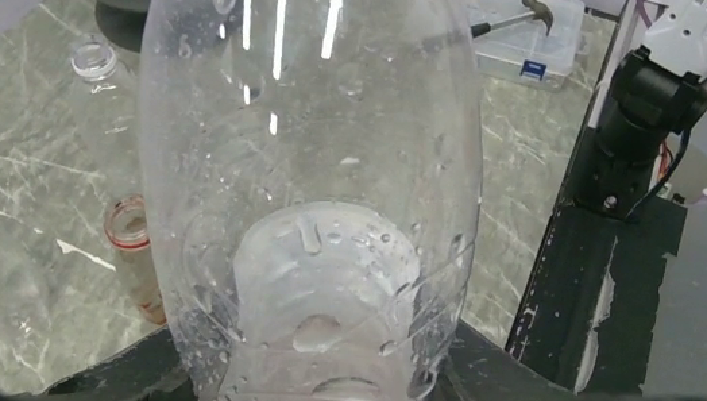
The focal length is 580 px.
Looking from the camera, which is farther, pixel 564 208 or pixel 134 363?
pixel 564 208

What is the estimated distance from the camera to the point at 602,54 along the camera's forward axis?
753 millimetres

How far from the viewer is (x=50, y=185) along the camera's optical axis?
0.609 meters

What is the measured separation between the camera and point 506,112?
68.4cm

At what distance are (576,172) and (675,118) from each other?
4.49 inches

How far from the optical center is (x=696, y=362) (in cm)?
51.1

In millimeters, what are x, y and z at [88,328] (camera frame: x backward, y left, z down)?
(-520, 238, 115)

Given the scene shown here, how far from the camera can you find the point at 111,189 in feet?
1.985

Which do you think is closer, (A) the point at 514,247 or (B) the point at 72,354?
(B) the point at 72,354

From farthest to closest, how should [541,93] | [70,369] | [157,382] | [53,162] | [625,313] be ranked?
[541,93]
[53,162]
[625,313]
[70,369]
[157,382]

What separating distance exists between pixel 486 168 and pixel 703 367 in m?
0.280

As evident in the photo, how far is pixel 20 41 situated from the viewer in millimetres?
736

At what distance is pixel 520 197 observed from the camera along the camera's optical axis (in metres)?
0.614

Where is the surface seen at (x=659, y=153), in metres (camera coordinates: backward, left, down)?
(-0.618, -0.327, -0.051)

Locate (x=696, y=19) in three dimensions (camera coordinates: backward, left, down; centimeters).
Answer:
(-48.1, -28.6, -15.1)

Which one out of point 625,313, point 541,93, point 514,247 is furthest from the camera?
point 541,93

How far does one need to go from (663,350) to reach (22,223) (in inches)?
24.56

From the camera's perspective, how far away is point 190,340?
92 millimetres

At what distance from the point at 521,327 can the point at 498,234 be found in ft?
0.332

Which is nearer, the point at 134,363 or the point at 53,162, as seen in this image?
the point at 134,363

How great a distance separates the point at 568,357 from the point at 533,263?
0.097m

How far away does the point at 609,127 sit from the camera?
60.7cm

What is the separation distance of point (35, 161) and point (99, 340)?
23.2 centimetres
